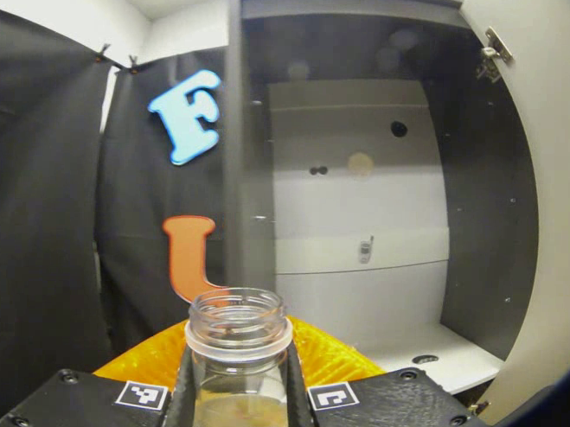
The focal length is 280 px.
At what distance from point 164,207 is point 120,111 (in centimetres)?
48.5

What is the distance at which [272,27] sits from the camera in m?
0.314

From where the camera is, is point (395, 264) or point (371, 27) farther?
point (395, 264)

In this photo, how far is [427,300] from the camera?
502 millimetres

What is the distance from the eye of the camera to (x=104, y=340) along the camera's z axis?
714mm

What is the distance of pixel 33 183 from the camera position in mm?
552

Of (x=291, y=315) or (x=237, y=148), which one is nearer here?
(x=237, y=148)

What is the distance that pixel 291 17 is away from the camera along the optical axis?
29.4cm

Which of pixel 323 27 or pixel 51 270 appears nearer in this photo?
pixel 323 27

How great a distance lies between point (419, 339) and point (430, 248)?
211 mm

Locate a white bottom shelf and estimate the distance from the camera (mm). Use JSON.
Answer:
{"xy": [440, 364], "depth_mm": 325}

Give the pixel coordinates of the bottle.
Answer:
[239,390]

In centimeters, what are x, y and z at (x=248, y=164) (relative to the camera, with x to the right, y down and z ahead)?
(-3.5, -5.4, 26.1)

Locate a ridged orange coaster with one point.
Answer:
(333,355)

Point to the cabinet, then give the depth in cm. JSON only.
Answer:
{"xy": [358, 226], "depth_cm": 52.8}

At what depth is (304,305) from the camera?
52.0 centimetres

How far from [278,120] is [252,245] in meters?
0.395

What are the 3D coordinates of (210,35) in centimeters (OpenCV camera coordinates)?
(-44.2, -129.8, 136.8)

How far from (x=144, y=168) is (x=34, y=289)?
593mm

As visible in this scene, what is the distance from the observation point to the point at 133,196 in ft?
2.642

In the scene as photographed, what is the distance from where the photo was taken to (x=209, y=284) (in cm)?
75.9
